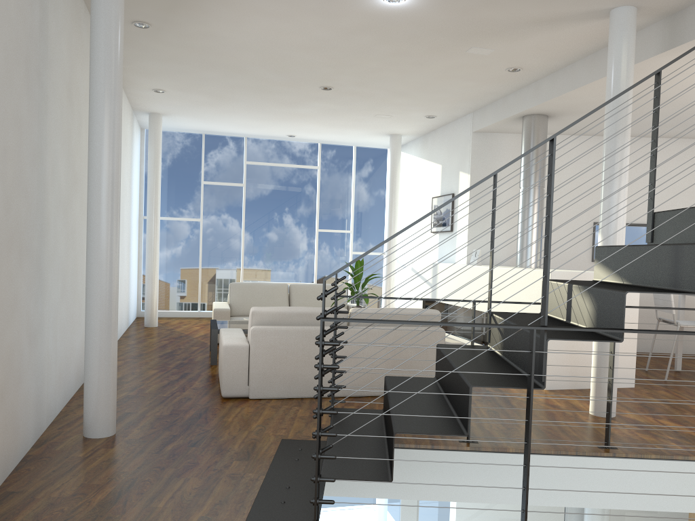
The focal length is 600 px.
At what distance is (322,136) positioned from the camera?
7757 mm

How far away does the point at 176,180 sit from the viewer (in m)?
7.82

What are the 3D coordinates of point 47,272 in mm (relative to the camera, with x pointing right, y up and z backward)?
(-1459, 19, -2930)

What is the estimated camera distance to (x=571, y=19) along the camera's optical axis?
3.69m

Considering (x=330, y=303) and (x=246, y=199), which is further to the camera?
(x=246, y=199)

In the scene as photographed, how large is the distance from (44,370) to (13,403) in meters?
0.52

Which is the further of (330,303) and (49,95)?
(330,303)

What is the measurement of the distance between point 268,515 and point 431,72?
3.84 metres

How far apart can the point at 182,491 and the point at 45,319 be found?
120 centimetres

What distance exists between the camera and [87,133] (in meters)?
3.90

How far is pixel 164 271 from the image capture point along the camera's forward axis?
7.83m

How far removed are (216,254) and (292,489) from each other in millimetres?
5969

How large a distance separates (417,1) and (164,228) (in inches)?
205

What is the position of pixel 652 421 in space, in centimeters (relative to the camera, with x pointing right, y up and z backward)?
(178, -85, -351)

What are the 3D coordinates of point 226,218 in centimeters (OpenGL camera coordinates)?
(-161, 77, -801)

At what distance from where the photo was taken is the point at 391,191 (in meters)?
7.47

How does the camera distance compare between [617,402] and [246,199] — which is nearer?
[617,402]

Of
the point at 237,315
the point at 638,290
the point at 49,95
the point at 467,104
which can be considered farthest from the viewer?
the point at 237,315

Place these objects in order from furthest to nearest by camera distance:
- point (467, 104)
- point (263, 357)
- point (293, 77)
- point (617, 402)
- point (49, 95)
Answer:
point (467, 104)
point (293, 77)
point (617, 402)
point (263, 357)
point (49, 95)

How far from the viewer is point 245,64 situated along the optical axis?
15.9 feet

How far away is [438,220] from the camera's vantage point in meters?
6.91

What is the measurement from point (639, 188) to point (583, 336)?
473 centimetres

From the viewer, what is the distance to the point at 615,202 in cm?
352
